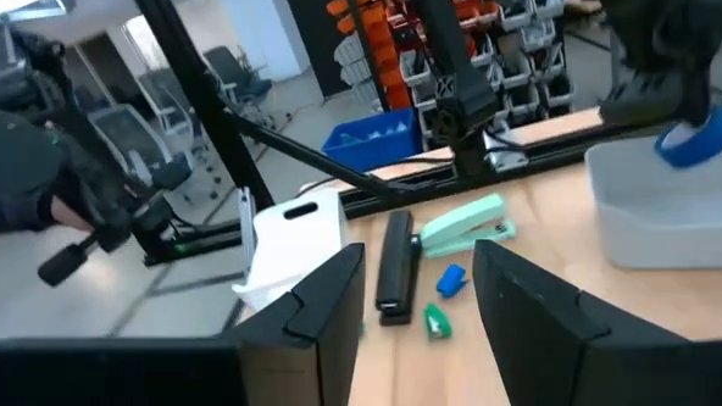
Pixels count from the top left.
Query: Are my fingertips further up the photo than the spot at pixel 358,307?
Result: yes
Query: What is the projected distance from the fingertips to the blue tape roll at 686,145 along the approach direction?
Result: 10.7 in
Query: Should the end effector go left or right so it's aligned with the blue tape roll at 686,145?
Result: right
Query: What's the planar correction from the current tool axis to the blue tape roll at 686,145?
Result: right 11.2 in; down 1.4 in
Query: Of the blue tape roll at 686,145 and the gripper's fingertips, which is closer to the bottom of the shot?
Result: the gripper's fingertips
